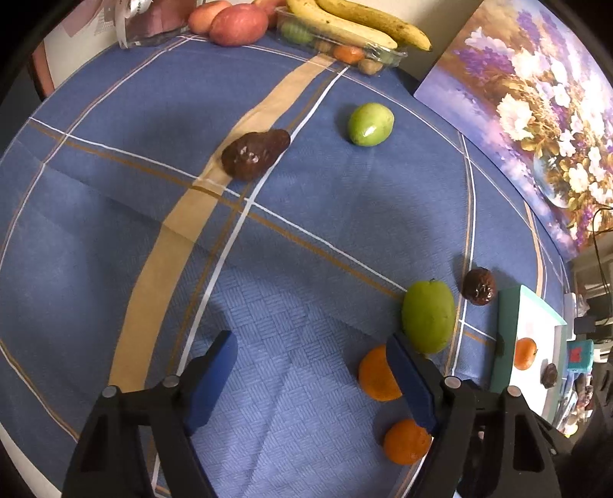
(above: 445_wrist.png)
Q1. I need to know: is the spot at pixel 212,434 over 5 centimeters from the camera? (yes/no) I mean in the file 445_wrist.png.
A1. yes

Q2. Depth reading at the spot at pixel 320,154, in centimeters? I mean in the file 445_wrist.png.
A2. about 16.7 centimeters

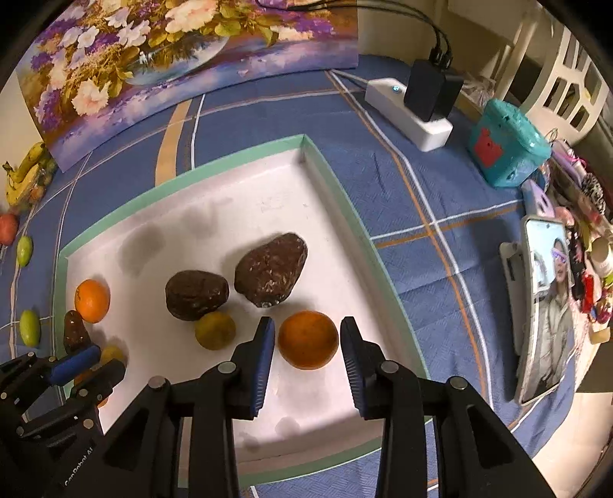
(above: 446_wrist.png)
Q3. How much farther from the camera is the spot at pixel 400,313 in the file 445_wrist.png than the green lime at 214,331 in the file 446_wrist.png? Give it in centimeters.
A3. 2.5 centimeters

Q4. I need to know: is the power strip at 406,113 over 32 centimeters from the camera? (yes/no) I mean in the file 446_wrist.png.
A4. no

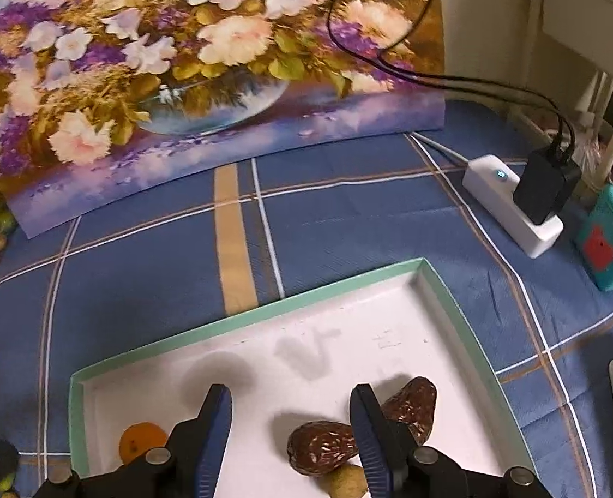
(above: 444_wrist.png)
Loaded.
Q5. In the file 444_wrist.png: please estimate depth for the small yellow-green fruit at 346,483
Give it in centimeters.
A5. about 15.1 centimeters

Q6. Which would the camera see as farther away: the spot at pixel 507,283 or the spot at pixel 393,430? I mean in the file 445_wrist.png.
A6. the spot at pixel 507,283

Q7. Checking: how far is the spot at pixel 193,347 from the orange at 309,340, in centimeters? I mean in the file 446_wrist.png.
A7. about 9.1 centimeters

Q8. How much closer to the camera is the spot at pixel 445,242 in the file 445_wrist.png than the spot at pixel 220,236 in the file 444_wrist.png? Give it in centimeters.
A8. 11.2 centimeters

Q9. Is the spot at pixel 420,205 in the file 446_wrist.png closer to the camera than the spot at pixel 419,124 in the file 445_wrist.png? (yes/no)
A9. yes

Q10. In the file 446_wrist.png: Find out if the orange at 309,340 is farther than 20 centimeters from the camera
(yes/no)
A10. no

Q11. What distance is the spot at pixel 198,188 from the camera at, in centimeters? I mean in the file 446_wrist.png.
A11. about 18.2 centimeters

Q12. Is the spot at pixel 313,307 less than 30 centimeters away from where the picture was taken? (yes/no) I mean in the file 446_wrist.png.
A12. yes

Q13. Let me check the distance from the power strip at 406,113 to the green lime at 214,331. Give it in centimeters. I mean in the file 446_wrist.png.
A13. about 26.7 centimeters

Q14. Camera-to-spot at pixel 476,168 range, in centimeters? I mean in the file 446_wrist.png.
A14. about 20.0 centimeters

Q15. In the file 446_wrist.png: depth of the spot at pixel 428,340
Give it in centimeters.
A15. about 14.5 centimeters

